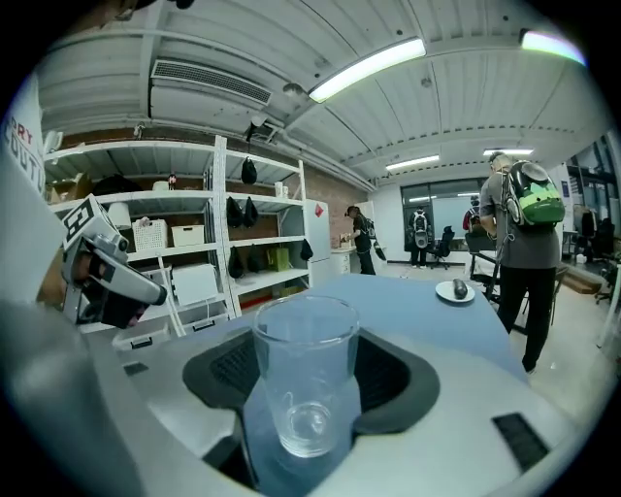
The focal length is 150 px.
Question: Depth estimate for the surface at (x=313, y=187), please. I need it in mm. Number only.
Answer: 2777

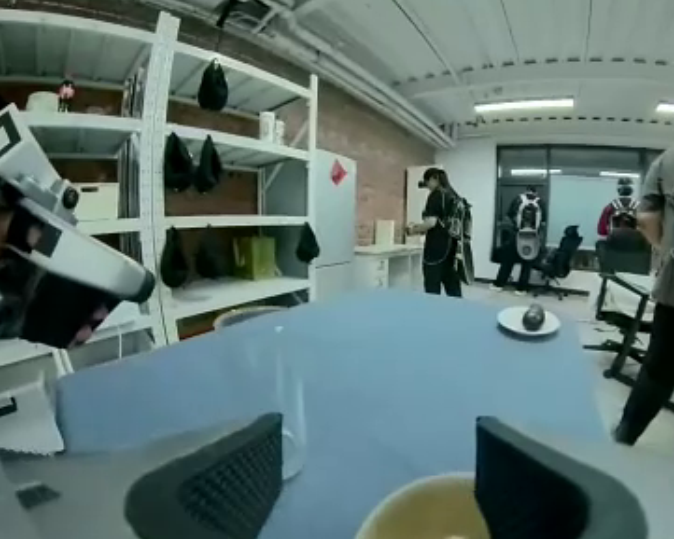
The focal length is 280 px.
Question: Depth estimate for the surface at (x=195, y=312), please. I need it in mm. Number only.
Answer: 1344

